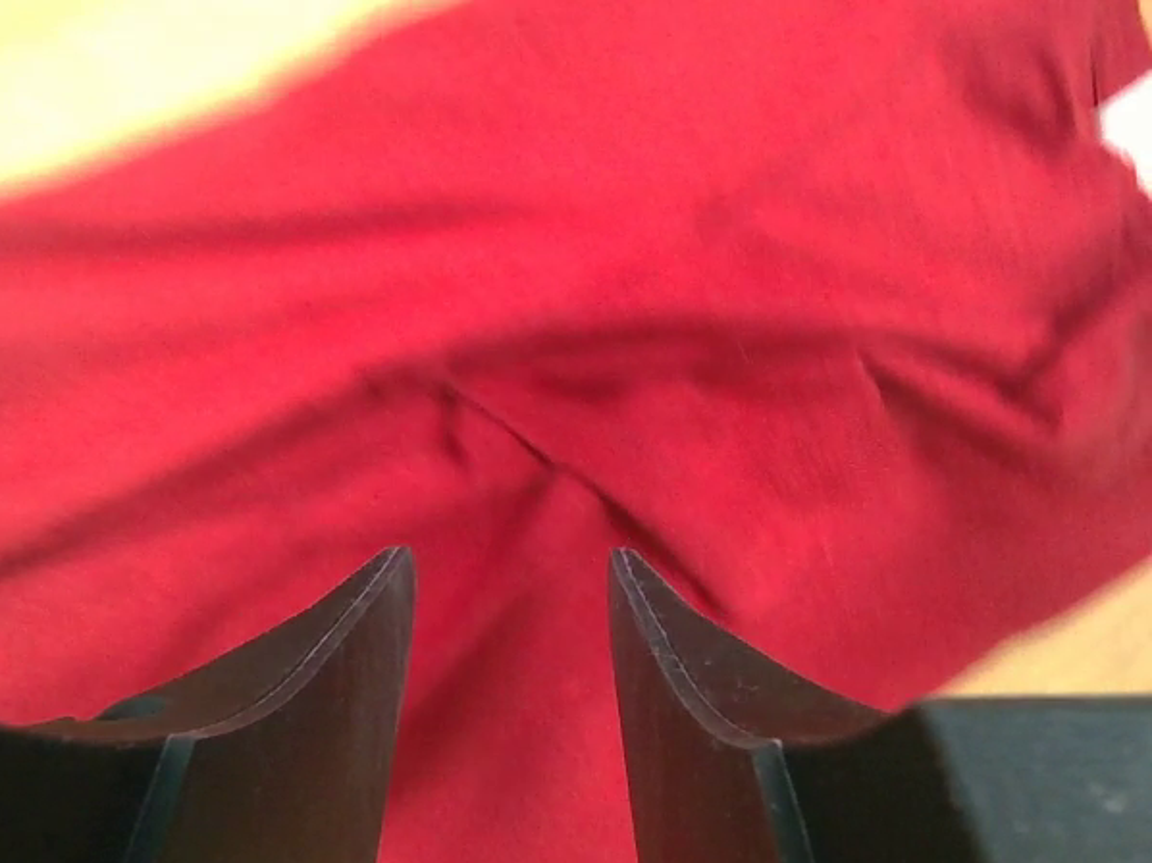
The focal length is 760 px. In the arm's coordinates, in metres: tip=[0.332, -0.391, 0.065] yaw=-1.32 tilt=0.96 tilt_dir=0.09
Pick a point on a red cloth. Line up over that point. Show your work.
Red cloth: pixel (763, 297)
Where the gripper would land: (482, 558)
Error right in the picture ≈ 0.074 m
Error up in the picture ≈ 0.069 m
Picture right, in the arm's axes = (cos(yaw), sin(yaw)) = (cos(-1.32), sin(-1.32)) = (0.248, -0.969)
Picture up, in the arm's axes = (-sin(yaw), cos(yaw)) = (0.969, 0.248)
Move = error right × picture right + error up × picture up = 0.074 × (0.248, -0.969) + 0.069 × (0.969, 0.248) = (0.085, -0.055) m
Goal = tip + move = (0.332, -0.391) + (0.085, -0.055) = (0.417, -0.446) m
Length of the move = √(0.085² + (-0.055)²) = 0.101 m
Lined up before moving (within 0.02 m)? 0.101 ≥ 0.02, so no
